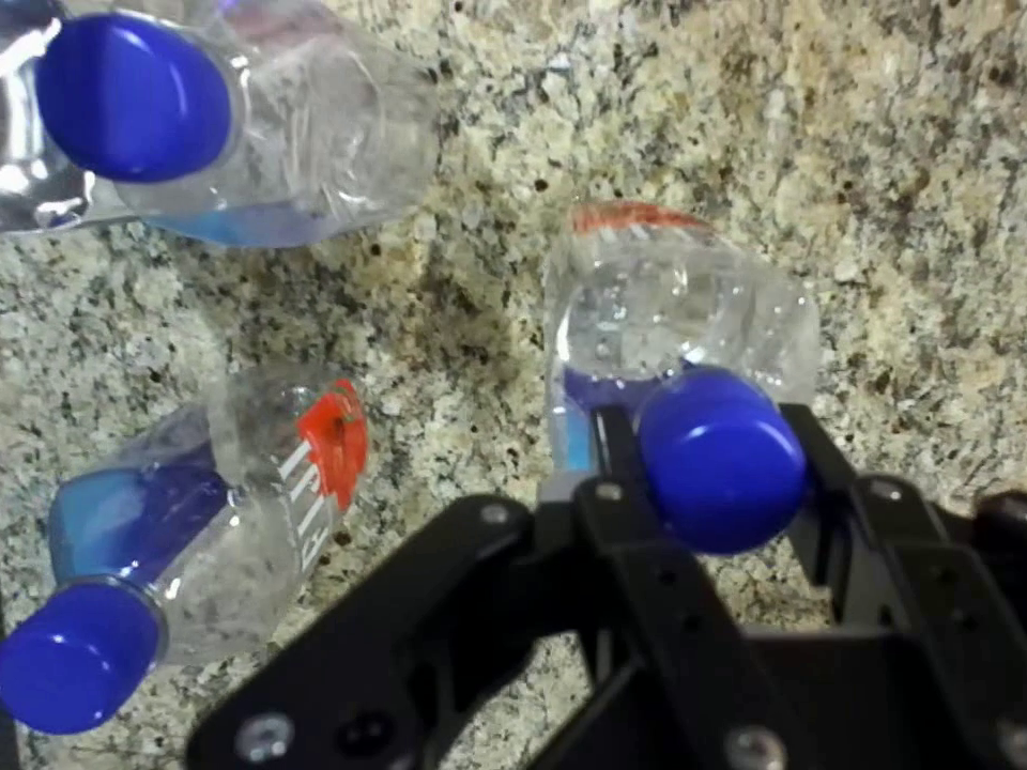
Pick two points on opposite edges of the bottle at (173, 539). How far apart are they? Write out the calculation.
Real size ≈ 7.0 cm
Edges: (117, 452), (245, 650)
Size in pixels = √((245 - 117)² + (650 - 452)²) = 236 px
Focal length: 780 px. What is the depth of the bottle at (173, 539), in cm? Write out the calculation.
Depth = focal length × real size / size in pixels = 780 × 7.0 / 236 = 23.1 cm
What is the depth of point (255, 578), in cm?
23.0
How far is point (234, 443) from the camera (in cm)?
24.8
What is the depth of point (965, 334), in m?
0.340
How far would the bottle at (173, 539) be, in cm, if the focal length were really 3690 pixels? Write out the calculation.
Depth = focal length × real size / size in pixels = 3690 × 7.0 / 236 = 109.4 cm
